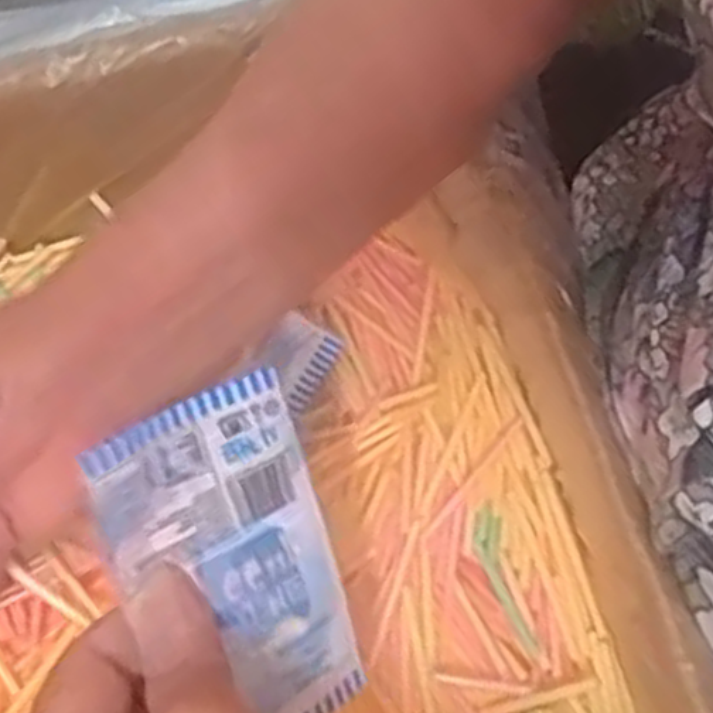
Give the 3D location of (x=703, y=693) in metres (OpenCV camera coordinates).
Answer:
(0.091, 0.087, 0.291)

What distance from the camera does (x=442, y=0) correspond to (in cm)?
32.3

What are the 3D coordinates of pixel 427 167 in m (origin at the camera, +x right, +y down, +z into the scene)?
(0.023, -0.062, 0.341)

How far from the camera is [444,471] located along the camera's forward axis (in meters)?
0.424

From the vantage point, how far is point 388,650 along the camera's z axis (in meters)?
0.411

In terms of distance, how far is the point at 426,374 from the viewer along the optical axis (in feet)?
1.484

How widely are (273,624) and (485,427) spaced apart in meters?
0.139

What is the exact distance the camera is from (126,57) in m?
0.425

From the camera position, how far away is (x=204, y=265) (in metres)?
0.309

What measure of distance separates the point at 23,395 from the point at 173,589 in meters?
0.067

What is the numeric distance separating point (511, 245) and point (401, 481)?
0.124 m

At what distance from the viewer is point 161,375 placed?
312 mm

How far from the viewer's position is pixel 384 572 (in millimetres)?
422

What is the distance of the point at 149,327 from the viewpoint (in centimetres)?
30.6

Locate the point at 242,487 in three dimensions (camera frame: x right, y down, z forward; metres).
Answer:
(-0.033, 0.037, 0.318)

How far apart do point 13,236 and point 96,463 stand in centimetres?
24.0
